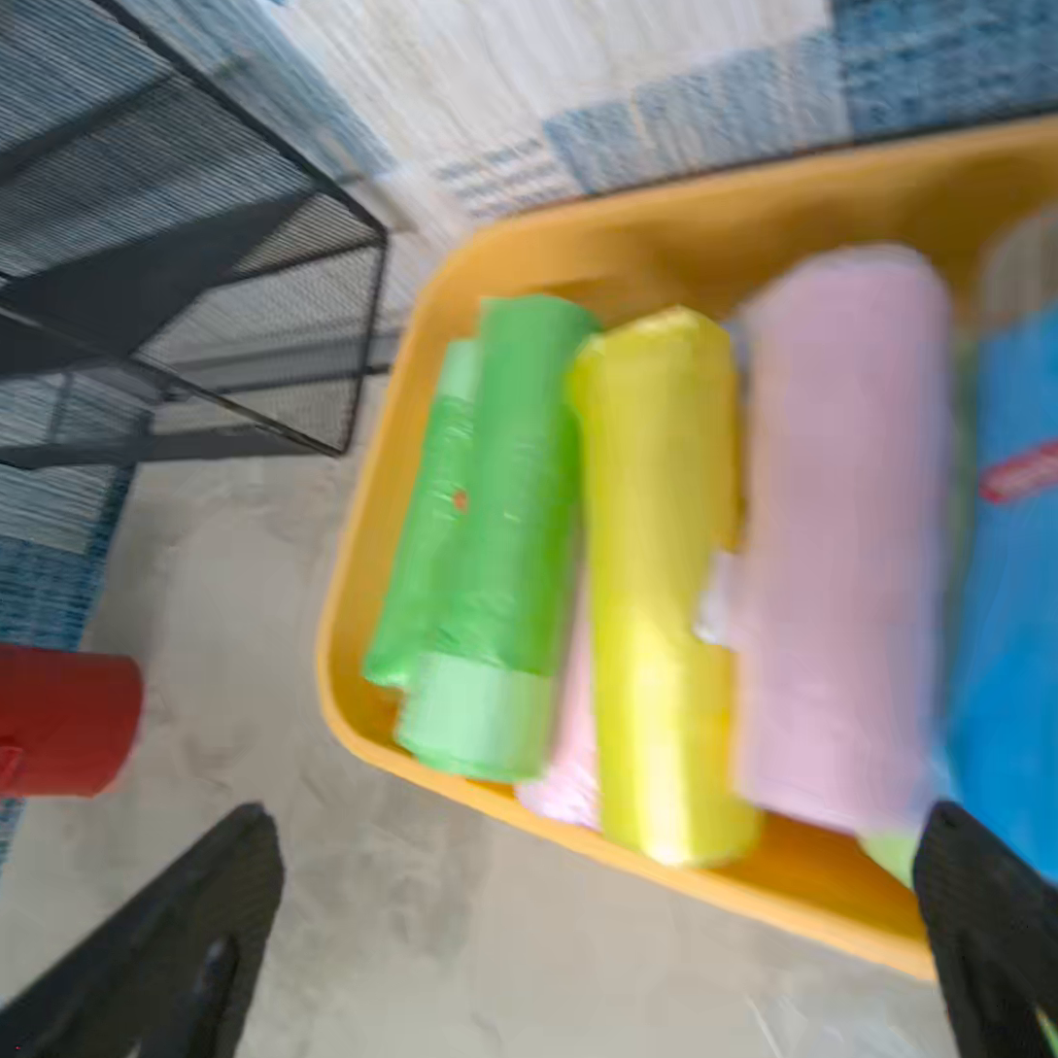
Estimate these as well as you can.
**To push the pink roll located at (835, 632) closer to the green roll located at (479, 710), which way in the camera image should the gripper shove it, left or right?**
Left

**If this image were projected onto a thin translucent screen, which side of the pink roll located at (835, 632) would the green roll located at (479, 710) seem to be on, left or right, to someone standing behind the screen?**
Right

